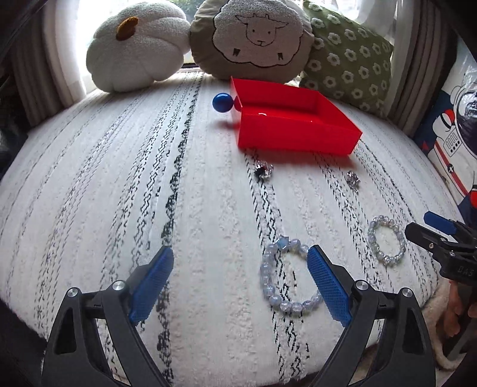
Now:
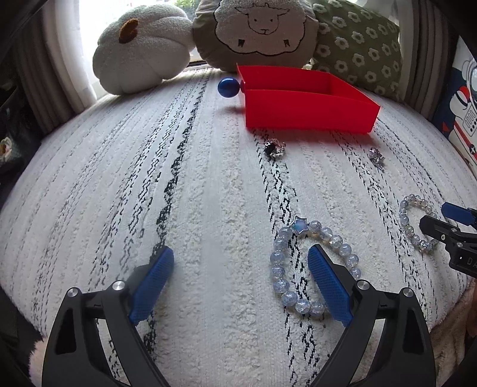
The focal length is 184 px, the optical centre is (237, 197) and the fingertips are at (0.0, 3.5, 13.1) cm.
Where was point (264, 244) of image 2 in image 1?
[254, 257]
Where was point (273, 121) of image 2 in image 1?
[263, 143]
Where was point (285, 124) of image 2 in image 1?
[274, 146]
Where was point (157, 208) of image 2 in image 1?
[160, 222]
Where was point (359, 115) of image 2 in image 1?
[341, 141]
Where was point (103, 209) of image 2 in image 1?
[106, 219]
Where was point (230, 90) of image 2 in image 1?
[223, 105]
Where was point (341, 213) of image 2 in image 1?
[317, 232]
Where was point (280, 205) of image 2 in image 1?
[267, 224]
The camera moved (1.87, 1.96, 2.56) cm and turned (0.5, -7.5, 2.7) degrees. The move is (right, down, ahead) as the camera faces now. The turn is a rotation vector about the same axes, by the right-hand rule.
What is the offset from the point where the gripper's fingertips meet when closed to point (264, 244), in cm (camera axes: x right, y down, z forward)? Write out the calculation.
In image 1: (254, 257)
Lens distortion: small
With the camera's turn undone = (254, 257) rotated by (-0.5, 7.5, -2.7) degrees = (282, 259)
Parallax in x = 282 − 264 = 18 px
Pixels from centre = 282 − 237 = 45 px
Depth = (focal length × move right − pixels from centre × move ahead) / parallax = (184 × 1.87 − 45 × 2.56) / 18 = (344.08 − 115.2) / 18 = 228.88 / 18 = 12.7 cm
Right of the camera ≈ 1.9 cm
Down from the camera ≈ 3.4 cm
Offset = (right, down, depth) − fingertips = (1.9, 3.4, 12.7) − (0.0, 3.5, 13.1) = (1.9, -0.1, -0.4) cm
Between the fingers? yes
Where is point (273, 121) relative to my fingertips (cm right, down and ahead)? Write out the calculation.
In image 1: (263, 143)
Lens distortion: too large to triangulate
Depth ≈ 21.0 cm
Right of the camera ≈ 4.4 cm
Down from the camera ≈ -9.5 cm
Offset = (right, down, depth) − fingertips = (4.4, -9.5, 21.0) − (0.0, 3.5, 13.1) = (4.4, -13.0, 7.9) cm
Between the fingers? no
